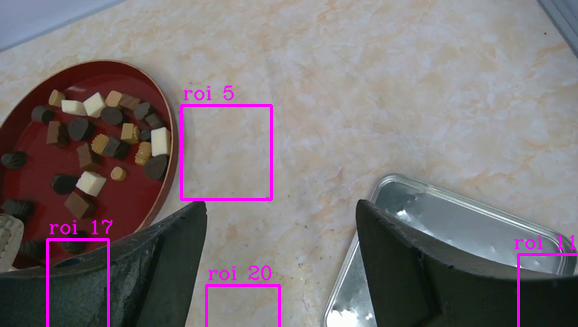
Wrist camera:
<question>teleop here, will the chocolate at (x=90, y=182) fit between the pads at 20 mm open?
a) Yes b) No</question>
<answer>b</answer>
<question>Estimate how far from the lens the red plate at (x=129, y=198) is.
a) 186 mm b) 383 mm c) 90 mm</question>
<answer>b</answer>
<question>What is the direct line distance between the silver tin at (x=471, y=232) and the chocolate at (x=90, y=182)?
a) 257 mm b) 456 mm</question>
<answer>b</answer>
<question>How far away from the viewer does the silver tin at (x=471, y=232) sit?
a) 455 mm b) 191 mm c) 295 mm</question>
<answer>c</answer>
